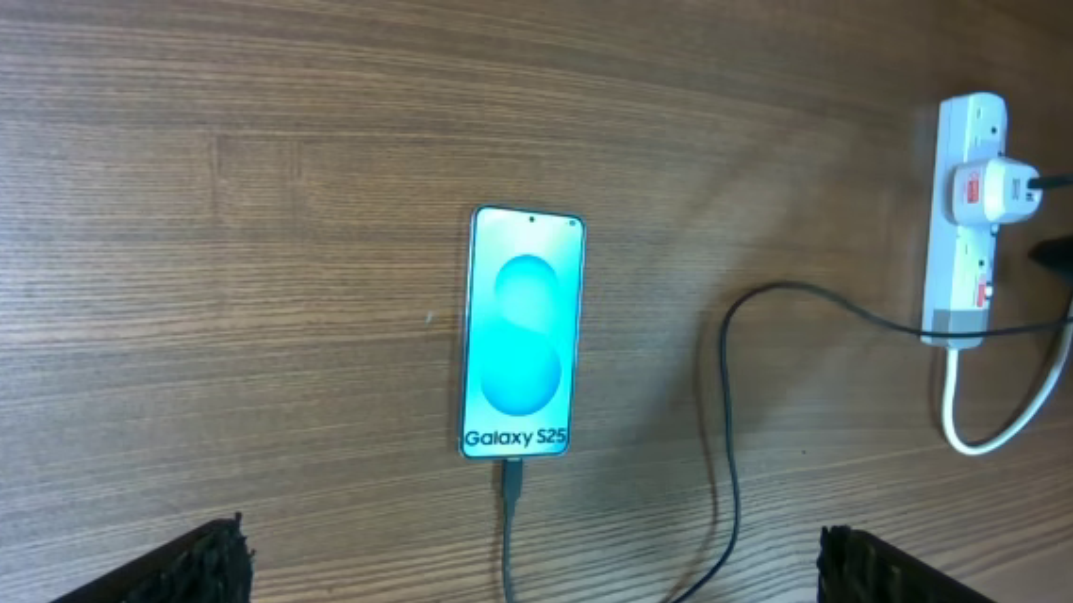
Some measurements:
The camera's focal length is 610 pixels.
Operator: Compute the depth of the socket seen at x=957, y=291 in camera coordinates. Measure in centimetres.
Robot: 50.0 centimetres
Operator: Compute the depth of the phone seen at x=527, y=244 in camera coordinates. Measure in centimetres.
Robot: 35.5 centimetres
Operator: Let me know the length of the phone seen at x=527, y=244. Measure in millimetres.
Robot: 144 millimetres
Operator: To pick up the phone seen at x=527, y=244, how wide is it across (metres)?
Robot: 0.070 metres
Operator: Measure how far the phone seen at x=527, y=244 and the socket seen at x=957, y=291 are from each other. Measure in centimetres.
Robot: 37.9 centimetres
